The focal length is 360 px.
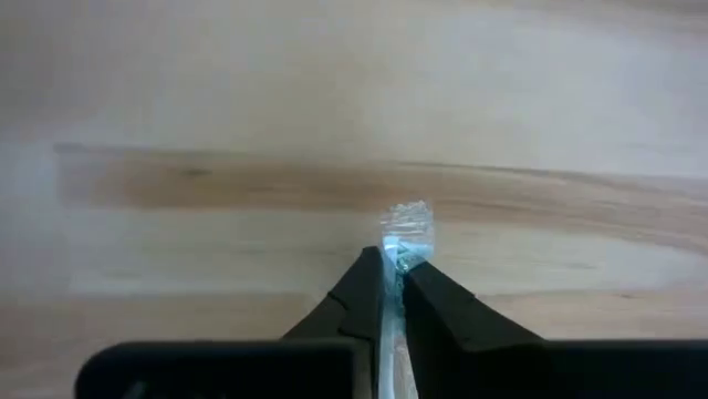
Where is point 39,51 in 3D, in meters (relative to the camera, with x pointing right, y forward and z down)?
(-0.083, 0.093, -0.039)

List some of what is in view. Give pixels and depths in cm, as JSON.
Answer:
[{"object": "wrapped toothbrush", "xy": [397, 266], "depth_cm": 10.0}]

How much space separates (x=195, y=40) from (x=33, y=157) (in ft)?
0.182

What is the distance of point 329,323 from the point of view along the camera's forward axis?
2.52 inches

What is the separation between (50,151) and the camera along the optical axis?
0.323ft

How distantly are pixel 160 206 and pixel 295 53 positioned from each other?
0.060m

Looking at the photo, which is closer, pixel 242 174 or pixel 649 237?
pixel 242 174

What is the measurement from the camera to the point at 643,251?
0.449 ft

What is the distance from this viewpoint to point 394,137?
0.112 m

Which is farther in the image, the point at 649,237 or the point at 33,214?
the point at 649,237

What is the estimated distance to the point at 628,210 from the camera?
13.1cm

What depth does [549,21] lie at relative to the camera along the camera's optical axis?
0.111 meters

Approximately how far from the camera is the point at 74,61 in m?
0.094

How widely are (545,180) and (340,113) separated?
75 millimetres

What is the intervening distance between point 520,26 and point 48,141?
141mm

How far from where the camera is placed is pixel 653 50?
0.387 feet

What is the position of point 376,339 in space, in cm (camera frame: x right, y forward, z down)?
(0.4, 6.8, 2.6)
